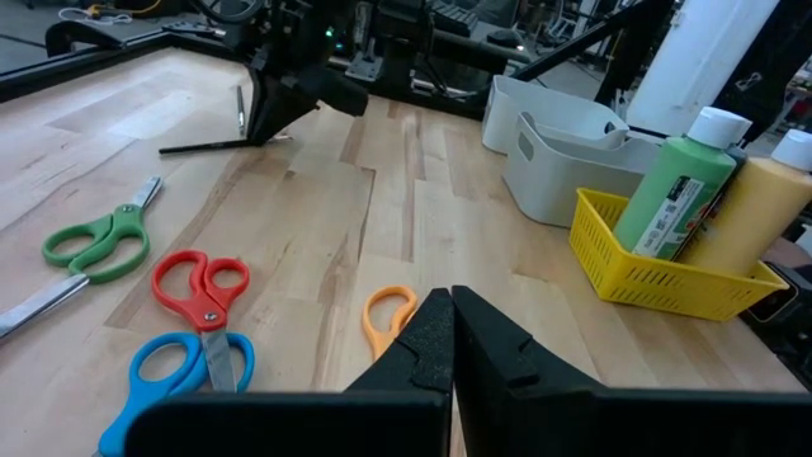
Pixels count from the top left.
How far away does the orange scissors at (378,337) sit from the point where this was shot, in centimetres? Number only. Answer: 25.3
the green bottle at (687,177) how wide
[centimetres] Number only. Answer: 4.7
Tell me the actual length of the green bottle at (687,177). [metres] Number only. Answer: 0.119
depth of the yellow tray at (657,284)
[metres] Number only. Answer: 0.332
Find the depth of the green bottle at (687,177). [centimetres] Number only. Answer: 29.1
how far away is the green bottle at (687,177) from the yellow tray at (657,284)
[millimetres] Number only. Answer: 92
